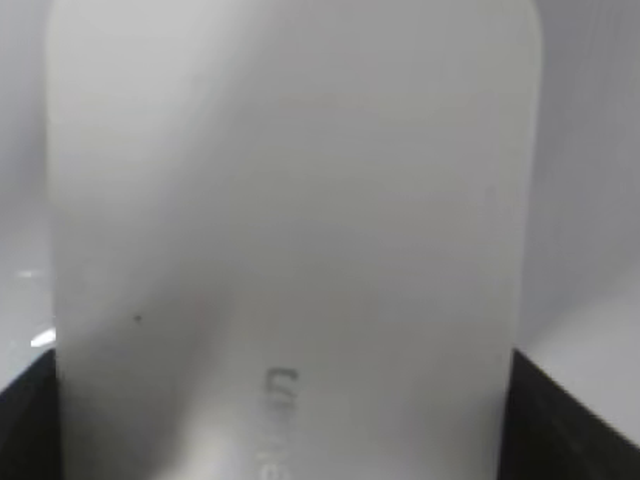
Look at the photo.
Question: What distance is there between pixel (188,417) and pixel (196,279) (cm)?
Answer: around 2.0 centimeters

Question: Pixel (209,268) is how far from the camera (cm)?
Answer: around 10.1 centimeters

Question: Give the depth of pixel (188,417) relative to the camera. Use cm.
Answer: around 10.5 centimeters

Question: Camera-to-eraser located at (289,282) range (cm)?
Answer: around 10.2 centimeters

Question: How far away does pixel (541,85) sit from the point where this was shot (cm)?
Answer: around 12.4 centimeters

